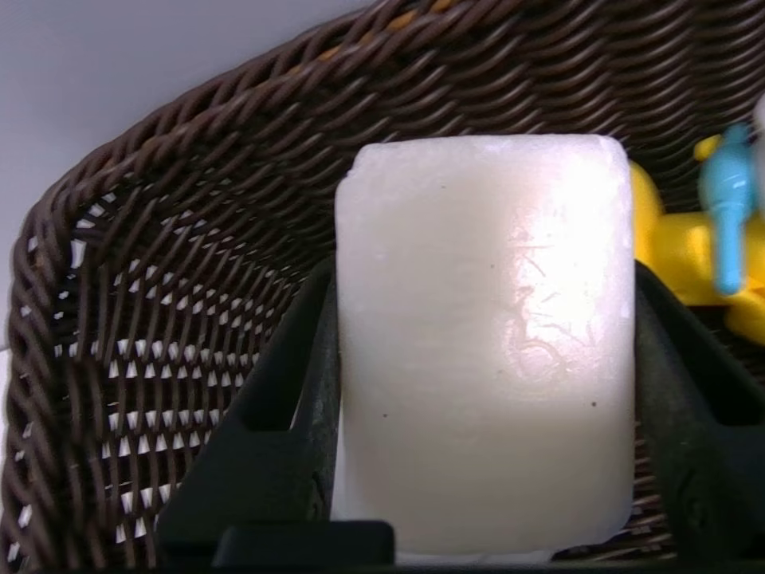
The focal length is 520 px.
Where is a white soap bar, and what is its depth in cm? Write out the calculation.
Location: (488, 264)
Opposite edges: (340, 344), (633, 345)
Span in the image = √((633 − 340)² + (345 − 344)²) = 293 px
True span ≈ 5.8 cm
Distance = focal length × true span / span in the image = 520 × 5.8 / 293 = 10.3 cm
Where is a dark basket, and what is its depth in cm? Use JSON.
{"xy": [175, 237], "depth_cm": 17.2}
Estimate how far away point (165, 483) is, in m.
0.158
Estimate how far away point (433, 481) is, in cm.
10.1
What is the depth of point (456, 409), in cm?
9.9
